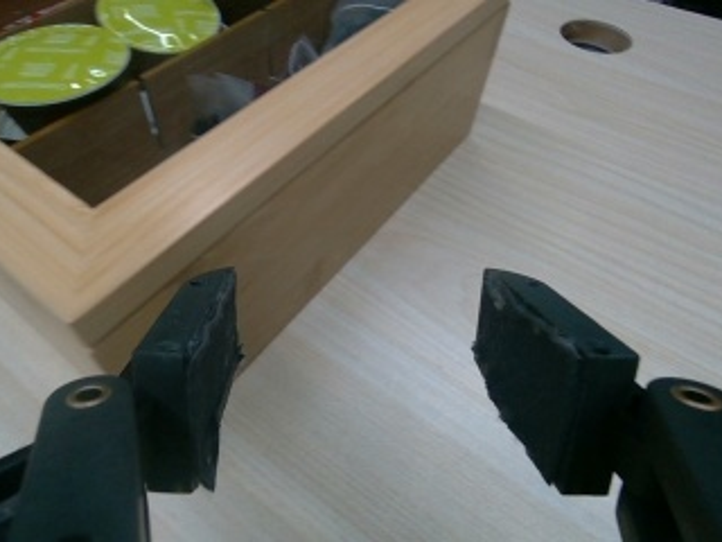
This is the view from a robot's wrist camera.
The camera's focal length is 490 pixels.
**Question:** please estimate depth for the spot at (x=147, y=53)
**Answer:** About 20.0 cm

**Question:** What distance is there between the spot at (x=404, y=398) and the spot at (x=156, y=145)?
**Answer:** About 14.1 cm

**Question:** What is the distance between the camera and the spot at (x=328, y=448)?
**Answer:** About 17.2 cm

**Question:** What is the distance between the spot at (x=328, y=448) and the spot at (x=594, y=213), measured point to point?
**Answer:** About 17.8 cm

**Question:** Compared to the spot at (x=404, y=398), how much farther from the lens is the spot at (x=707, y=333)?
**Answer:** About 2.9 cm

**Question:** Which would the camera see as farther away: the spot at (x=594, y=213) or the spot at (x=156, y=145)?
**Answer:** The spot at (x=594, y=213)

